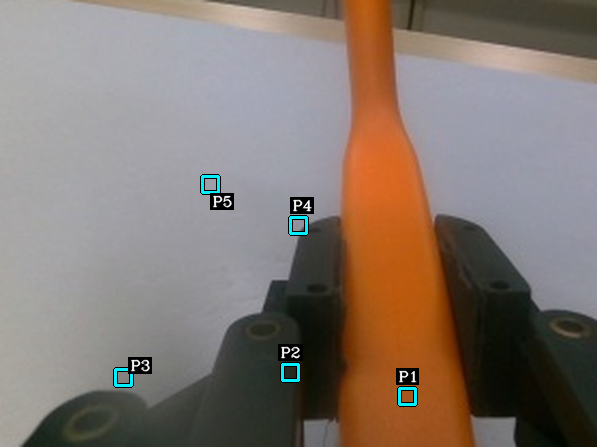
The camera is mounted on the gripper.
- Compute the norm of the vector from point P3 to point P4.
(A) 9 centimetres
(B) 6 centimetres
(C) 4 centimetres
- (A) 9 centimetres
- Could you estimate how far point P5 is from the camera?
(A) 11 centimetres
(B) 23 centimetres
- (B) 23 centimetres
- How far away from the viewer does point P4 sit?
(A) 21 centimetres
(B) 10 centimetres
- (A) 21 centimetres
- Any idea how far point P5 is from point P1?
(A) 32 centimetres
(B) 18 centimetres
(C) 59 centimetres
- (B) 18 centimetres
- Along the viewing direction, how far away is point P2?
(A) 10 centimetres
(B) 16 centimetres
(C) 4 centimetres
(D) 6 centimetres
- (D) 6 centimetres
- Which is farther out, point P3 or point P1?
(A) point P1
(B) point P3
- (B) point P3
